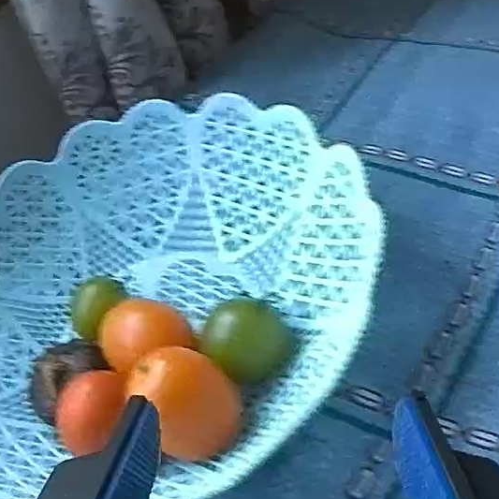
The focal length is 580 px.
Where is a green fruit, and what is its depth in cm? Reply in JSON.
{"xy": [247, 337], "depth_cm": 21.0}
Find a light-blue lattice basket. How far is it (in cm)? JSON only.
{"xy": [216, 202], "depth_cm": 28.5}
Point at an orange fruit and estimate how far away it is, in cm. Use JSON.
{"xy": [190, 392], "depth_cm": 18.6}
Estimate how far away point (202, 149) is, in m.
0.28
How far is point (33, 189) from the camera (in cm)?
28.5
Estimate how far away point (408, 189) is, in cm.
27.8
